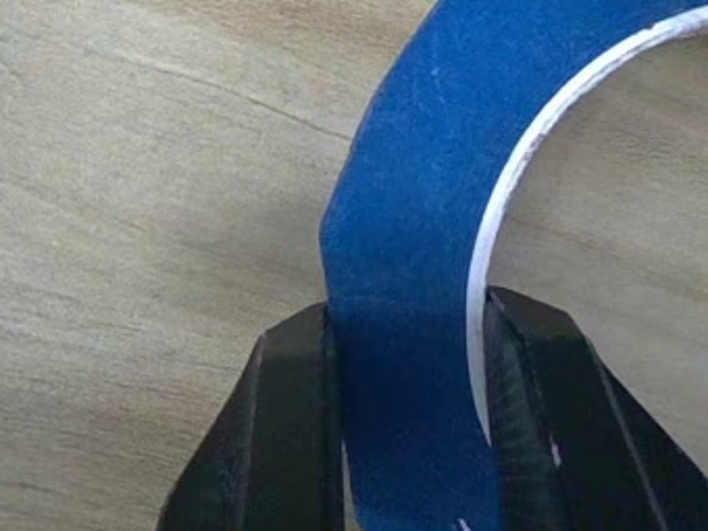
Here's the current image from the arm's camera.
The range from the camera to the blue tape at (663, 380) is 0.120 metres.
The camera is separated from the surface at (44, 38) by 0.105 metres.
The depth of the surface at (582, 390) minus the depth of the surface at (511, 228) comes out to -0.039 metres.
